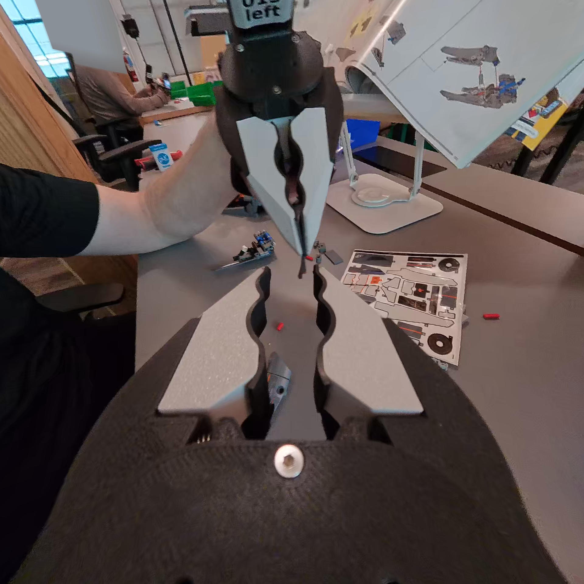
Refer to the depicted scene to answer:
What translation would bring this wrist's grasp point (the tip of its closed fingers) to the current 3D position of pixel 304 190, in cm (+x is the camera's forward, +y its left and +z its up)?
(1.2, -0.8, 5.3)

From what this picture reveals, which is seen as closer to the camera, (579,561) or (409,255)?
(579,561)

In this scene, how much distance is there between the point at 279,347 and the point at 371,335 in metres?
0.209

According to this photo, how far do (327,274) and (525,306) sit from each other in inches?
11.92

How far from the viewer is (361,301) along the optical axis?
0.103 meters

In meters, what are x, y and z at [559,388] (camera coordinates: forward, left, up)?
(0.221, -0.242, -0.087)

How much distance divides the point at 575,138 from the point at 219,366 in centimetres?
223.8

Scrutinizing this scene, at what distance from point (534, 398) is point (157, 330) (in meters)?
0.412

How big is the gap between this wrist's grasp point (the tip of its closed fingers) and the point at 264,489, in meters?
0.119

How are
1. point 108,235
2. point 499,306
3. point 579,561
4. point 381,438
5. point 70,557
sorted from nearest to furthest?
point 70,557, point 381,438, point 579,561, point 499,306, point 108,235

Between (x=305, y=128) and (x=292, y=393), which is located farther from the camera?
(x=292, y=393)

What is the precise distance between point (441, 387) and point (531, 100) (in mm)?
374

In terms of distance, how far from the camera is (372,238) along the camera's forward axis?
1.361 feet

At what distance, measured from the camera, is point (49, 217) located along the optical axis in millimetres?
330

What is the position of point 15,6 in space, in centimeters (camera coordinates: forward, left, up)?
(397.6, 448.9, 463.2)

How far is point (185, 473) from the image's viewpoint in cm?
4.7

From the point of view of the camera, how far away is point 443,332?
0.871 ft

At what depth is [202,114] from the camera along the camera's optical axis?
1.609 metres

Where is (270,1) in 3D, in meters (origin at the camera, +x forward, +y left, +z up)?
(0.152, 0.013, 0.180)

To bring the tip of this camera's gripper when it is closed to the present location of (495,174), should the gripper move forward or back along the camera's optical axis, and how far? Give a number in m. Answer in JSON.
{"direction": "forward", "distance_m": 0.373}

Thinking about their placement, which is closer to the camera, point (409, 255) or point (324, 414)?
point (324, 414)

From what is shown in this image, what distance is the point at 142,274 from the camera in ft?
1.372

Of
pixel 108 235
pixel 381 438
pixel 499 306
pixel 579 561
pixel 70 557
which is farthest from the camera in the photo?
pixel 108 235

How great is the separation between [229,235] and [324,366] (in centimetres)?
44.1

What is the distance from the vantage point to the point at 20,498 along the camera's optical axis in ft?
0.863

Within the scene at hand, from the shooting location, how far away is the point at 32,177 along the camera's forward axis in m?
0.326

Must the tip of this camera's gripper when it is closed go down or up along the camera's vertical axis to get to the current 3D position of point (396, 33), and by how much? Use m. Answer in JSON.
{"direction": "up", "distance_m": 0.307}
